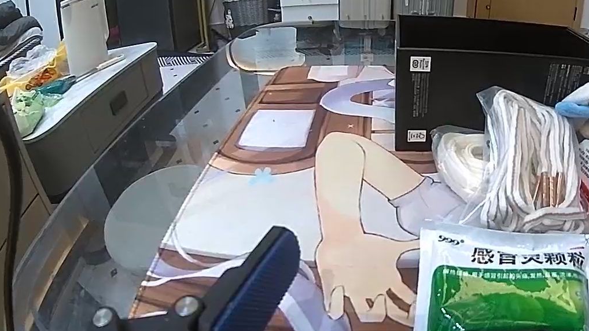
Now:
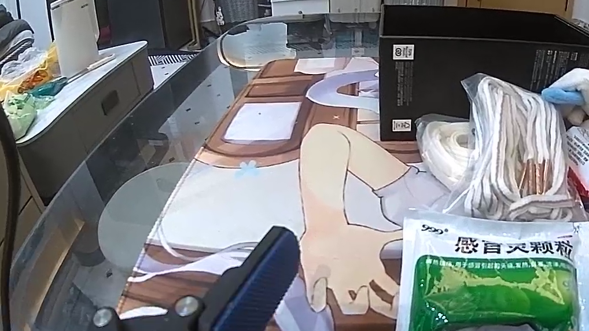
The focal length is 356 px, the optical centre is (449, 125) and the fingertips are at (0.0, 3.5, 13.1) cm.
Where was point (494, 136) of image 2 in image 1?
[509, 149]
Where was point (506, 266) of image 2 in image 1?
[521, 276]
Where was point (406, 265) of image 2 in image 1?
[423, 274]
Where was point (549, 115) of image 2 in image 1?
[563, 129]
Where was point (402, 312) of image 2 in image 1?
[419, 321]
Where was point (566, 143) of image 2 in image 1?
[578, 156]
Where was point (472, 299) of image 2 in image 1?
[488, 308]
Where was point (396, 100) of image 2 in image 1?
[412, 111]
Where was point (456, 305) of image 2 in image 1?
[472, 313]
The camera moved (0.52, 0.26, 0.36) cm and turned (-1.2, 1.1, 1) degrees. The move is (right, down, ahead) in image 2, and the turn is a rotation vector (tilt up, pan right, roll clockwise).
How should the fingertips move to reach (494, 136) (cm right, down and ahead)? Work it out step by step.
Same point in image 1: (509, 149)
Lens distortion: small
Corrected for the turn = (509, 149) rotated by (1.2, -1.1, -1) degrees = (502, 140)
Shift in x = 502 - 494 = 8 px, too small to triangulate
Depth by eye ≈ 17.8 cm
Right of the camera = (x - centre x) * depth / focal length = (494 - 449) * 17.8 / 356 = 2.2 cm
Down from the camera = (y - centre y) * depth / focal length = (136 - 125) * 17.8 / 356 = 0.6 cm
Offset = (right, down, depth) - fingertips = (2.2, 0.6, 17.8) - (0.0, 3.5, 13.1) = (2.2, -2.9, 4.7) cm
Would closing now pinch that exact spot? no
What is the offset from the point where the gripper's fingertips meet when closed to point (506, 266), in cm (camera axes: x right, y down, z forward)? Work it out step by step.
Same point in image 1: (521, 276)
Lens distortion: too large to triangulate
Depth by eye ≈ 12.8 cm
Right of the camera ≈ 2.2 cm
Down from the camera ≈ 5.4 cm
Offset = (right, down, depth) - fingertips = (2.2, 5.4, 12.8) - (0.0, 3.5, 13.1) = (2.2, 1.9, -0.3) cm
Would closing now pinch that exact spot? maybe
